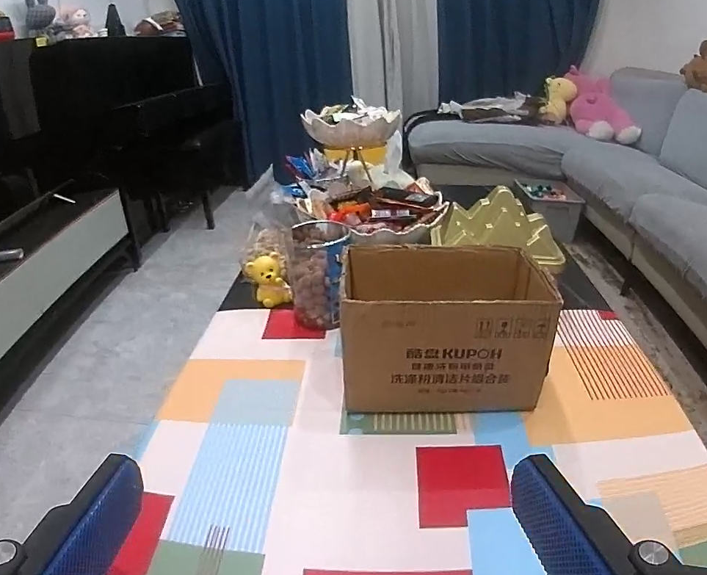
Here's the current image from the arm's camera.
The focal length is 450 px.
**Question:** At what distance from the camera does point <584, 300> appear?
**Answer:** Somewhere near 72.4 centimetres.

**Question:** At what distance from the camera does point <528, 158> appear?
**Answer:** Somewhere near 200.1 centimetres.

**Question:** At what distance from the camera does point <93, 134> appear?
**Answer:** Somewhere near 162.9 centimetres.

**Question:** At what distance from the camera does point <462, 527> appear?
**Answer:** Somewhere near 37.2 centimetres.

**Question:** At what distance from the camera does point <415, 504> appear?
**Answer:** Somewhere near 40.0 centimetres.

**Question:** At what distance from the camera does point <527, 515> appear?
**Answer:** Somewhere near 9.6 centimetres.

